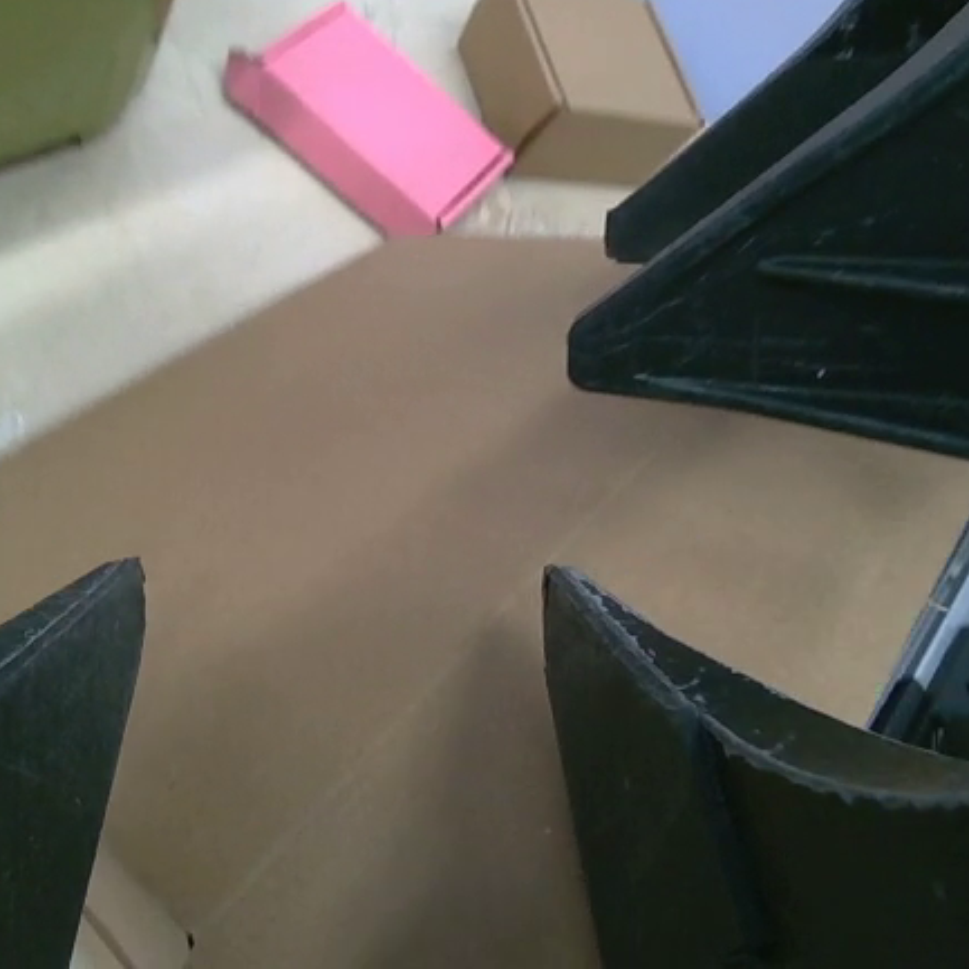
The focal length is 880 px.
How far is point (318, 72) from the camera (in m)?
0.45
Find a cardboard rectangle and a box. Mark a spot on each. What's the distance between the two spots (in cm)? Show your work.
Cardboard rectangle: pixel (361, 117), depth ≈ 44.8 cm
Box: pixel (569, 63), depth ≈ 48.4 cm
Difference in the image plane ≈ 12.3 cm
Depth difference = 48.4 - 44.8 = 3.6 cm
Distance = sqrt(difference in the image plane^2 + depth difference^2) = sqrt(12.3^2 + 3.6^2) = 12.8 cm
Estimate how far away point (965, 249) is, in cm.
12.3
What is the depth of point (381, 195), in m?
0.45
